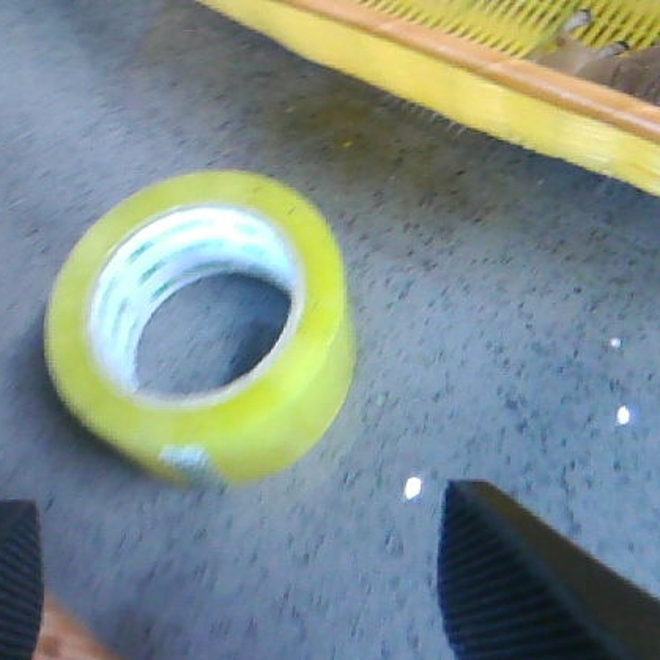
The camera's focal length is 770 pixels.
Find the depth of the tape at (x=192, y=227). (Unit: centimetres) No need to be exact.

30 cm.

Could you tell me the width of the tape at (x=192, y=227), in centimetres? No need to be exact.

11 cm.

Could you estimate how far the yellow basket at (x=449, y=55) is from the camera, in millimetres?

289 mm.

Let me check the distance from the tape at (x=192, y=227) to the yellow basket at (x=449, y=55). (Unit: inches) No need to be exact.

5 in.

